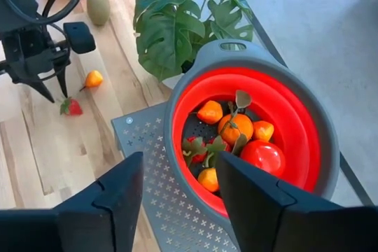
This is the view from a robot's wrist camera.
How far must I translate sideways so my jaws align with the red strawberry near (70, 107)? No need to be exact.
Approximately 188 millimetres to the left.
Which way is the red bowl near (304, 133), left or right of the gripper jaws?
Going by the photo, right.
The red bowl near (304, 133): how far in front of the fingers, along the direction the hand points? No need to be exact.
Around 167 millimetres to go.
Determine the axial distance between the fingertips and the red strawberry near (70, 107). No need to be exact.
Close to 323 millimetres.
